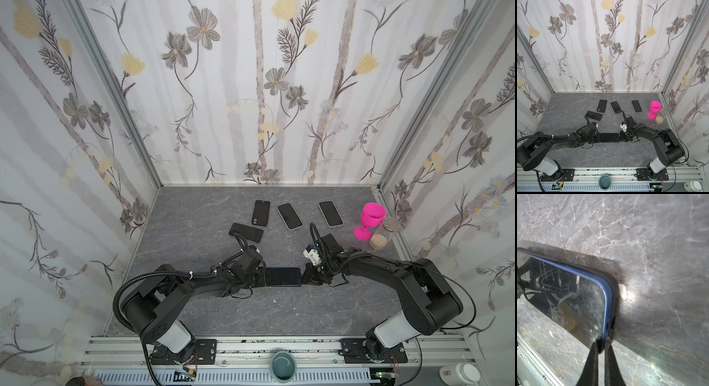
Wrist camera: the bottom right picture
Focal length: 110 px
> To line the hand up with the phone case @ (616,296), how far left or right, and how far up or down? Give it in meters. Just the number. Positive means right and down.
+0.012, -0.044
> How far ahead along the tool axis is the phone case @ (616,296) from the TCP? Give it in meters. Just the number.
0.008
